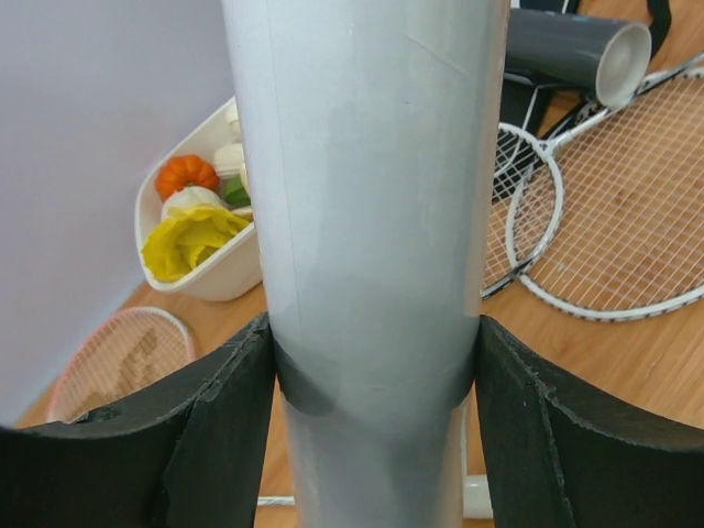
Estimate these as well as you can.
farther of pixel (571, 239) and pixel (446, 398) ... Pixel (571, 239).
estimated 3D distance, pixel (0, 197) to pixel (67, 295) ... 15.0cm.
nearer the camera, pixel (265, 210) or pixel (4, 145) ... Pixel (265, 210).
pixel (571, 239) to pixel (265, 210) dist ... 33.0cm.
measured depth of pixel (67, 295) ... 66.8cm.
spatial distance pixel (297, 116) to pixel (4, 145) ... 62.1cm.
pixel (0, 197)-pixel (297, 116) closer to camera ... Pixel (297, 116).
